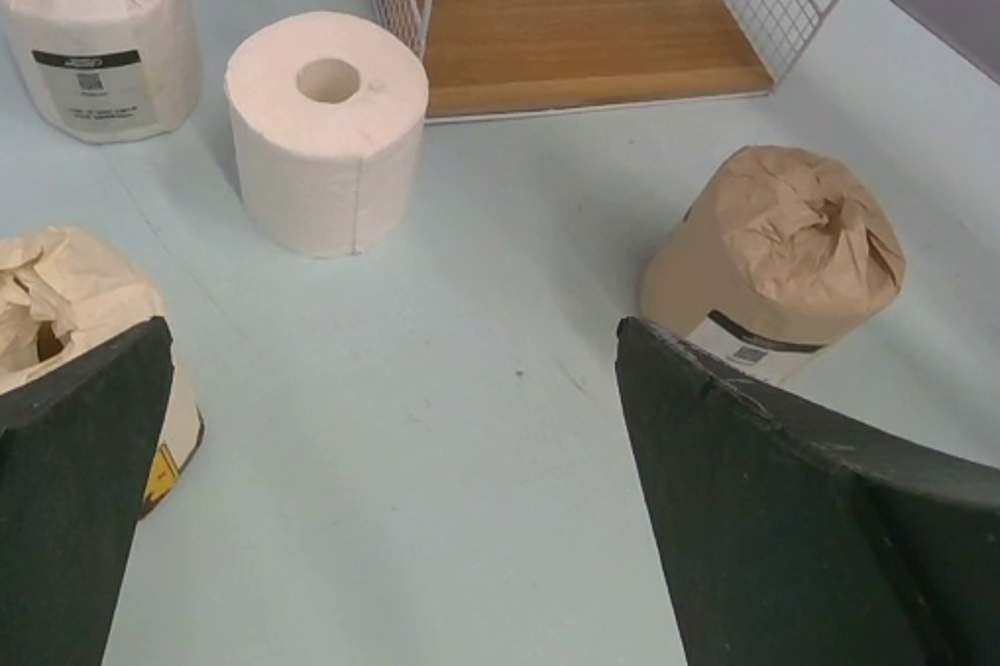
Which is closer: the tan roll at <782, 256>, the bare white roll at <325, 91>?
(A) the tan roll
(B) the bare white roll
A
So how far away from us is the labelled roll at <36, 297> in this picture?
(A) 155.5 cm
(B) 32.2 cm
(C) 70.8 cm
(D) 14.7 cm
B
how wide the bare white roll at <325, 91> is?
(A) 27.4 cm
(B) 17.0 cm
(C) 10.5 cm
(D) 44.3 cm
C
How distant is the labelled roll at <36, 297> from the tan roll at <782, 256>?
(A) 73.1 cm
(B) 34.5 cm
B
